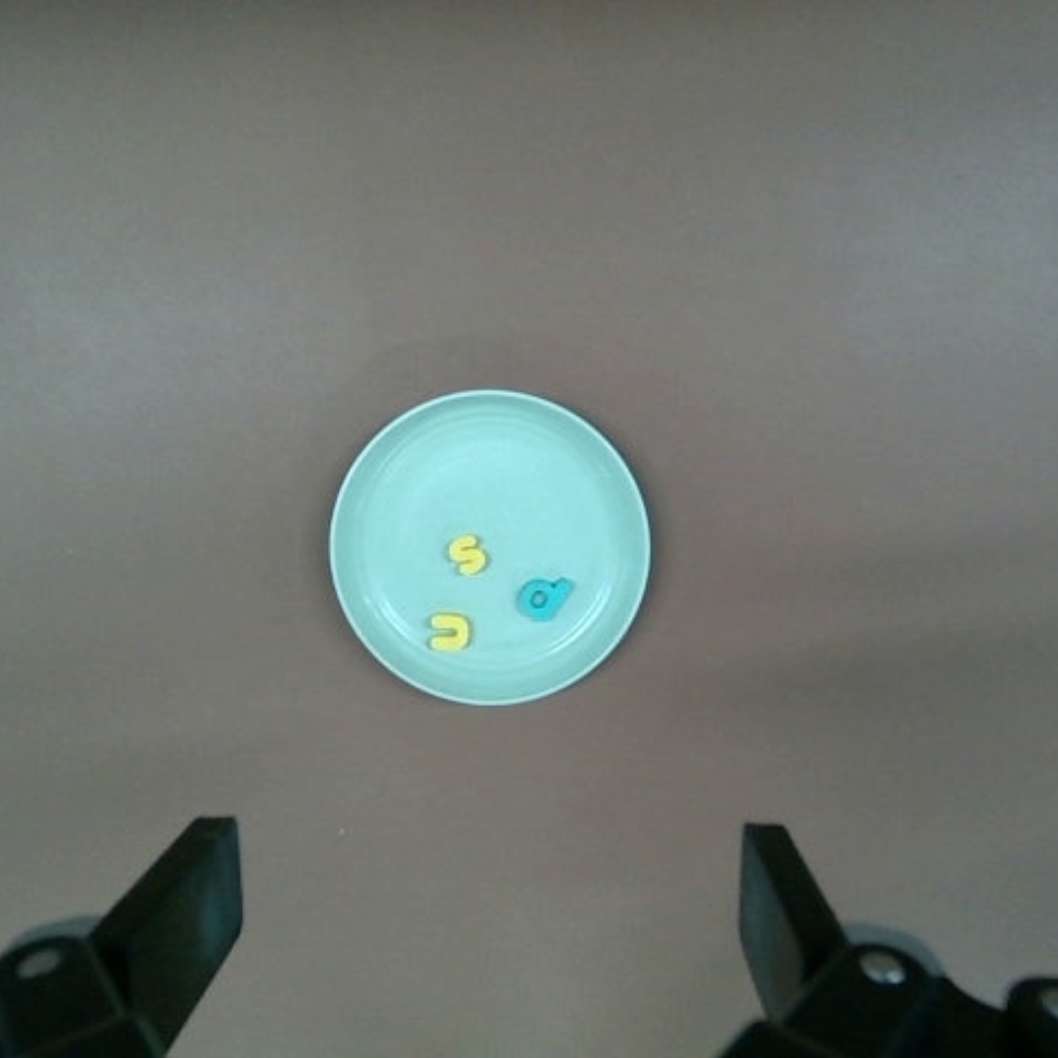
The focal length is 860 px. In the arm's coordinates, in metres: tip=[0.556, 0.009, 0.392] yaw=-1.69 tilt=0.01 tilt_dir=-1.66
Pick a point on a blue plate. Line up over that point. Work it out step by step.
Blue plate: pixel (488, 541)
Going straight down, the gripper lands at: (524, 555)
Offset right in the image ≈ -0.023 m
Offset up in the image ≈ 0.009 m
Image right, in the arm's axes = (cos(yaw), sin(yaw)) = (cos(-1.69), sin(-1.69)) = (-0.119, -0.993)
Image up, in the arm's axes = (-sin(yaw), cos(yaw)) = (0.993, -0.119)
Move = offset right · image right + offset up · image up = -0.023 · (-0.119, -0.993) + 0.009 · (0.993, -0.119) = (0.012, 0.022) m
Target = tip + move = (0.556, 0.009) + (0.012, 0.022) = (0.568, 0.031) m
Distance to move = √(0.012² + 0.022²) = 0.025 m
Lined up before the move (within 0.02 m)? 0.025 ≥ 0.02, so no
